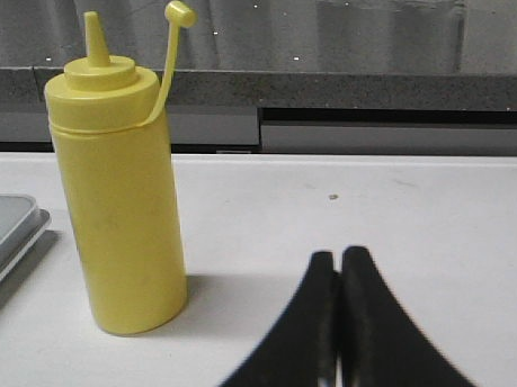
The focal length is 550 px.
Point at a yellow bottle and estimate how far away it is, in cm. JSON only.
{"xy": [106, 105], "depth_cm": 29.8}
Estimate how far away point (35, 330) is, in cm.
36.4
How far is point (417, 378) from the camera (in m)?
0.069
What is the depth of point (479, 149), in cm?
62.1
